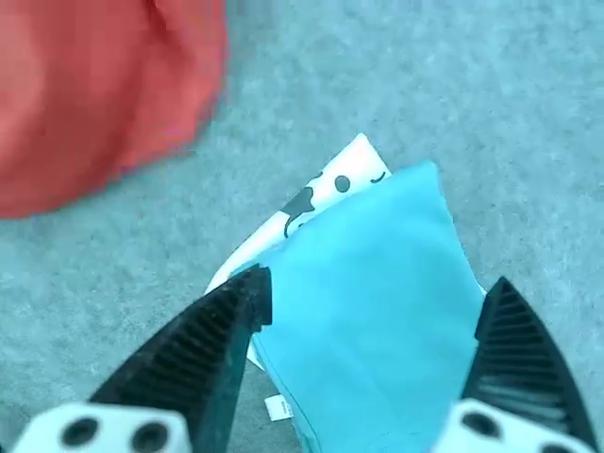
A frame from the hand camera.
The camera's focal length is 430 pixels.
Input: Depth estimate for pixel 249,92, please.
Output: Approximately 0.238 m.
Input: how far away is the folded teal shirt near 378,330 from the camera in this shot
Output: Approximately 0.262 m.
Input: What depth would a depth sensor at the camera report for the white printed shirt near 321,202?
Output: Approximately 0.247 m.
